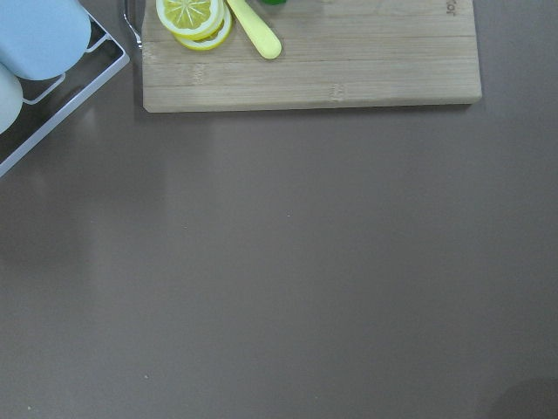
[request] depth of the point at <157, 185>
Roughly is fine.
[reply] It's 40 cm away.
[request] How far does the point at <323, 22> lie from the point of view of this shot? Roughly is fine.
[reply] Roughly 40 cm from the viewpoint.
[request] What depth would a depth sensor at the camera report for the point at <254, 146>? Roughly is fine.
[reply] Roughly 40 cm.
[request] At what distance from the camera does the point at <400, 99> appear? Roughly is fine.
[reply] Roughly 40 cm from the viewpoint.
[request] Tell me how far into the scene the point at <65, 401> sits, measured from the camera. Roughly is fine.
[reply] Somewhere near 38 cm.
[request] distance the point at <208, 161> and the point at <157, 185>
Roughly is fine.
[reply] Just about 6 cm.
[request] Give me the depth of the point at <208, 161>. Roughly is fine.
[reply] Approximately 40 cm.
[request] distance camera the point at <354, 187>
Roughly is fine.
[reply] It's about 41 cm away.
